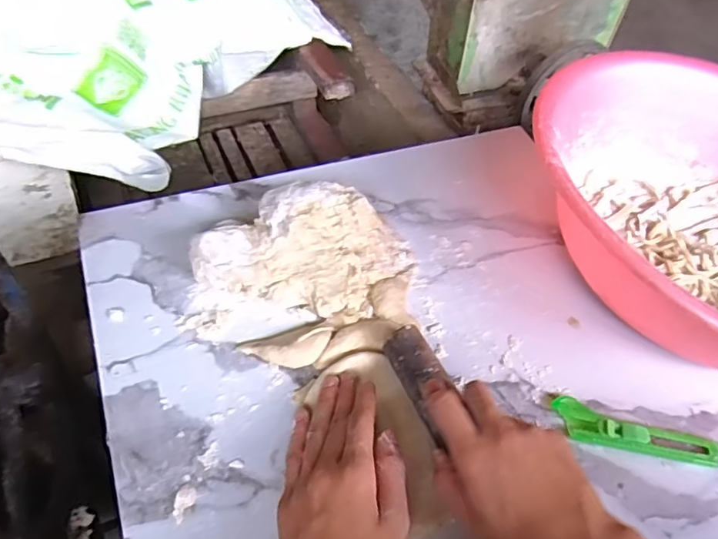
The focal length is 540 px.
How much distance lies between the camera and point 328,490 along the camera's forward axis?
1.092 feet

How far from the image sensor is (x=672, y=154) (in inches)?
24.57

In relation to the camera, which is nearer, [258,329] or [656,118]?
[258,329]

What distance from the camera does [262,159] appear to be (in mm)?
1199

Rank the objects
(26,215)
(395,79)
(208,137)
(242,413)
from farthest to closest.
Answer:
1. (208,137)
2. (395,79)
3. (26,215)
4. (242,413)

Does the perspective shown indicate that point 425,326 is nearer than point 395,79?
Yes

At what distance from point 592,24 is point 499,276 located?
74.8 cm

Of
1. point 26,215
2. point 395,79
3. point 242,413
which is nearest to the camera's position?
point 242,413

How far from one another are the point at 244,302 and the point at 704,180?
0.559 meters

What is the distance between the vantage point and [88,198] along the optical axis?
3.276 ft

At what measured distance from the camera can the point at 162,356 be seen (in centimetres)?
45.6

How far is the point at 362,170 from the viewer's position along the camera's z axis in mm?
579

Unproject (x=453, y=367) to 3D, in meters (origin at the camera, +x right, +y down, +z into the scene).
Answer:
(0.082, 0.085, 0.448)

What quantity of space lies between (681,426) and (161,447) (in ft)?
1.361

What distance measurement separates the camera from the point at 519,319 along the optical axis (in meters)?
0.479

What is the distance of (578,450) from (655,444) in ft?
0.211

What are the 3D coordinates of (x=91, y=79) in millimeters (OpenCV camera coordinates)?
(-394, -281, 902)

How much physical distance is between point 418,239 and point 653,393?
26.2cm

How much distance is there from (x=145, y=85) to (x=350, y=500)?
785 millimetres

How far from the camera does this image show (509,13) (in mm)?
909

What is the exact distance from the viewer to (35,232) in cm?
80.6

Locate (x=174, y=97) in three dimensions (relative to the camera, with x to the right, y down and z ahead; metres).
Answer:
(-0.279, -0.263, 0.908)

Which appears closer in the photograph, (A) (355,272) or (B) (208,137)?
(A) (355,272)
